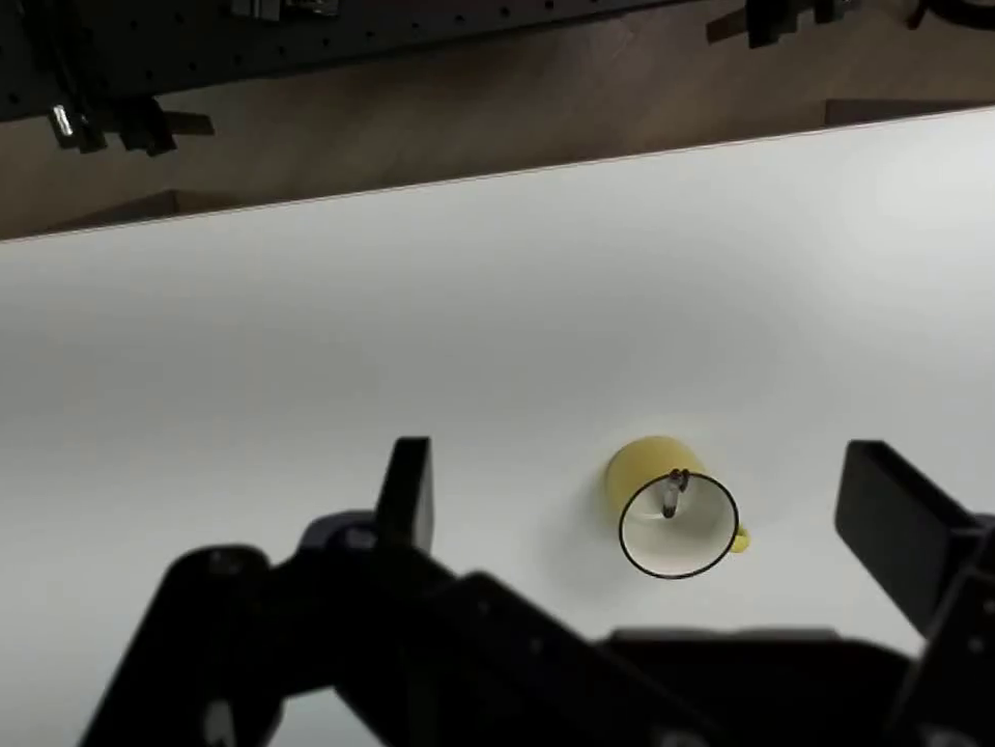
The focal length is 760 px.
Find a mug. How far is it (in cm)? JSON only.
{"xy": [643, 467], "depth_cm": 61.0}
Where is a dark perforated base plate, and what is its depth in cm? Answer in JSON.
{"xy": [297, 47], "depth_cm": 51.2}
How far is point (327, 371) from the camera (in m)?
0.61
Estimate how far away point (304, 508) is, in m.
0.66
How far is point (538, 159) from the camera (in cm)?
131.6
